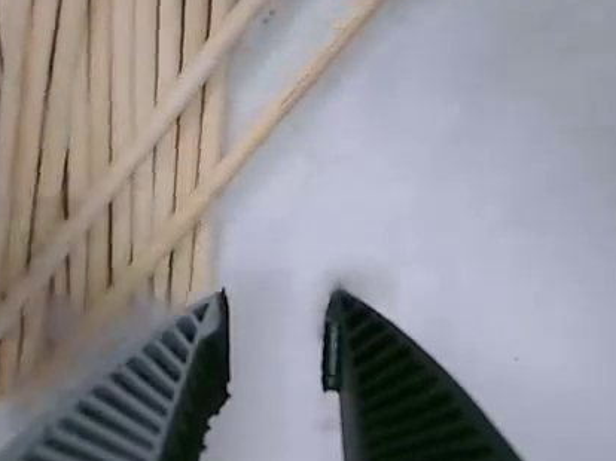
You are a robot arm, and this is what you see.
**Checking: how far is point column 524, row 305 from my camera right now? In centimeters, please.**
~20.1 cm

**I'd like the distance from the camera to the chopsticks at column 106, row 76. In centimeters, please.**
~16.6 cm

**distance from the chopsticks at column 106, row 76 to point column 453, row 321? In centimeters, please.**
~12.0 cm

**Measure the straight-line distance from point column 497, row 333 to point column 524, row 305. In centimeters, please.**
~1.2 cm

**For this image, determine the depth of point column 497, row 333. In centimeters, please.**
~20.5 cm

**Depth estimate for point column 435, row 406, please. In centimeters, please.**
~10.7 cm

**Give the depth of point column 606, row 171 relative to the camera. In centimeters, please.**
~18.4 cm

**what is distance of point column 459, row 23 to the camera
In centimeters, please.**
~16.6 cm

